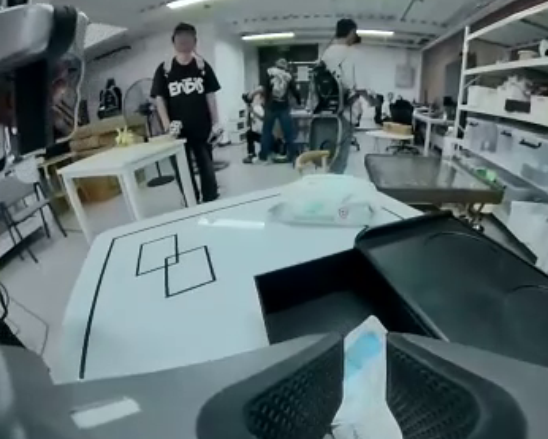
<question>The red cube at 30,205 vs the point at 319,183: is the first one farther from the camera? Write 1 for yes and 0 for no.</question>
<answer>I can't spot any red cube.</answer>
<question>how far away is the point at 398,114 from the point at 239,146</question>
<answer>3.455 m.</answer>
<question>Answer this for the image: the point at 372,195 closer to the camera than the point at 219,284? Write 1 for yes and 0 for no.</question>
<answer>0</answer>
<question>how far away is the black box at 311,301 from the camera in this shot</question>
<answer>0.260 m.</answer>
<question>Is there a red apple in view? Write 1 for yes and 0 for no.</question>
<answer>0</answer>
